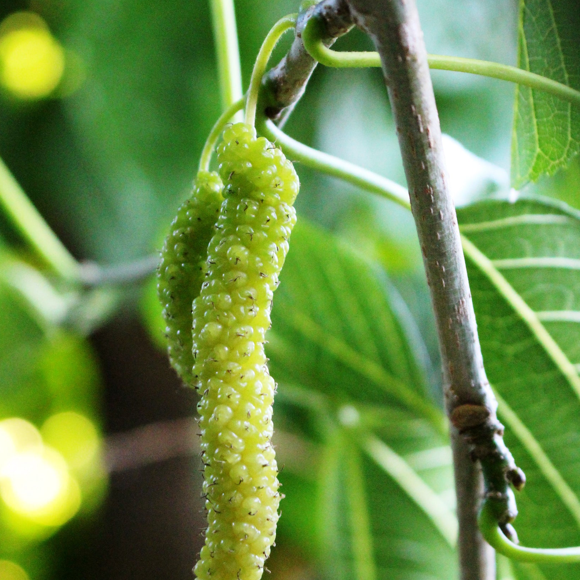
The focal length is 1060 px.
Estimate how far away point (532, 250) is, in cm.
19.7
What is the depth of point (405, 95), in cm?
15.6
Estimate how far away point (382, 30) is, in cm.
15.4
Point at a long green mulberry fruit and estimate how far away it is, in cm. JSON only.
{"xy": [241, 366], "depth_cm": 16.1}
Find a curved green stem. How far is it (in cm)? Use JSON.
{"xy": [336, 166], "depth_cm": 18.9}
